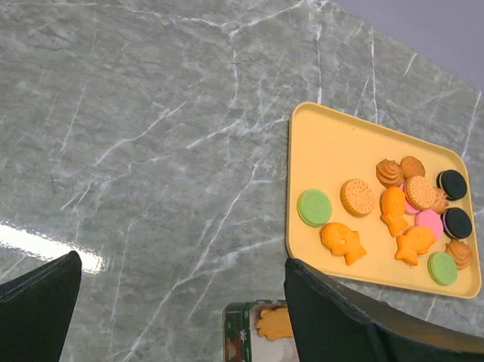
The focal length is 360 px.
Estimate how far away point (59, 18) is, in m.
0.39
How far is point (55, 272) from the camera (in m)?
0.12
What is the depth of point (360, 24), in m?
0.56
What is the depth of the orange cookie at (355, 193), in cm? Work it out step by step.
Physical size ≈ 4.6 cm
Opposite edges: (351, 180), (363, 215)
Size in the image = √((363 − 351)² + (215 − 180)²) = 37 px
Depth = focal length × physical size ÷ size in the image = 360 × 4.6 ÷ 37 = 44.8 cm
